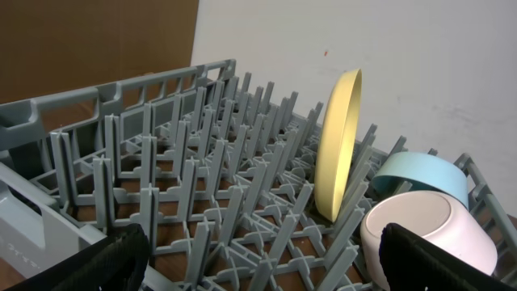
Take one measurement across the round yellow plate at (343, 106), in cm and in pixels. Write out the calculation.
True size: about 15.4 cm
Opposite edges: (323, 215), (349, 72)
Size in the image = sqrt((349 - 323)^2 + (215 - 72)^2) = 145 px
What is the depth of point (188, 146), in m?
0.404
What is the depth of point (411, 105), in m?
0.524
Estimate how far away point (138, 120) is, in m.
0.370
